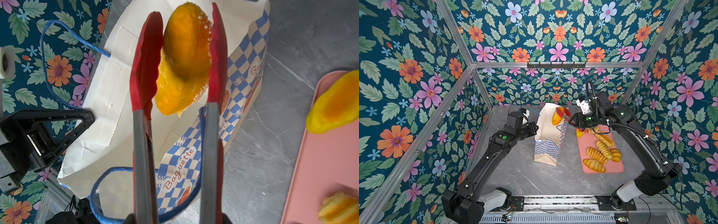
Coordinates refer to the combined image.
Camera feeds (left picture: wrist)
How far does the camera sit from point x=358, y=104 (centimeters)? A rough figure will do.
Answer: 30cm
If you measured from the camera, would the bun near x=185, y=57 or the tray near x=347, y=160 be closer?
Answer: the bun
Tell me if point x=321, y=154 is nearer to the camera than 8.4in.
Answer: no
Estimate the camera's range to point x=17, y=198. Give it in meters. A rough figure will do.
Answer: 0.60m
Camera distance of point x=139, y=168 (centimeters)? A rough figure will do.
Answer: 9cm
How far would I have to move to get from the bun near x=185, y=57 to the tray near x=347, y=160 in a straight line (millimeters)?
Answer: 365mm
